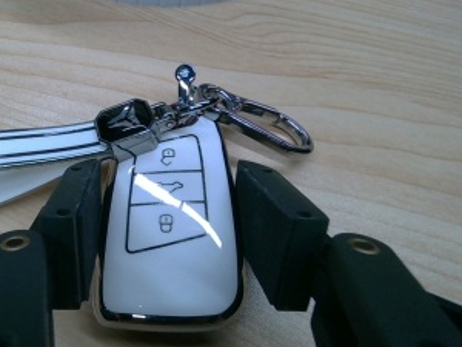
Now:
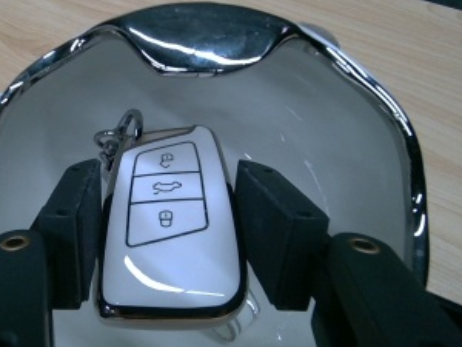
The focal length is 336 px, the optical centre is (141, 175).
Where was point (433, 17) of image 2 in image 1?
out of view
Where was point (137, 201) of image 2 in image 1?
moved
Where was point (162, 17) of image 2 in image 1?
out of view
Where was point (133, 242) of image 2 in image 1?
moved
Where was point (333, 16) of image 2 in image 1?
out of view
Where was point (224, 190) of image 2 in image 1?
moved
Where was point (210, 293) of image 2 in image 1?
moved
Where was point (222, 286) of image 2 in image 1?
moved
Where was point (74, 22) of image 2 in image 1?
out of view
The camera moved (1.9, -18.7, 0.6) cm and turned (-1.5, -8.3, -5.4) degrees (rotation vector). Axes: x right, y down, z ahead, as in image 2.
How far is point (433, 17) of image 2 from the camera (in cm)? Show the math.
Same point in image 1: out of view, so can't triangulate
Estimated depth: about 24.2 cm
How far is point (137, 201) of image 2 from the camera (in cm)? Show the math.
Same point in image 1: it moved, so can't triangulate
Estimated depth: about 9.9 cm
